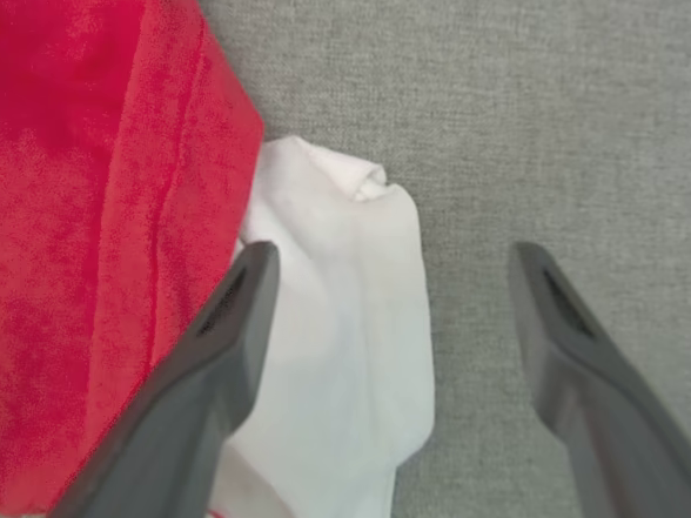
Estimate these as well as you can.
From the lens, point x=235, y=301 is about 94 mm away.
The scene depth at point x=320, y=352 is 142 mm.
The distance from point x=35, y=397 to point x=235, y=301 is 83 mm.
The scene depth at point x=528, y=0 is 160 mm.
Measured from the camera, point x=35, y=397 is 146 mm away.
Comparing point x=249, y=340 with point x=287, y=37, the object at greater depth is point x=287, y=37.
The estimated depth of point x=200, y=140 from the camera is 140 mm.
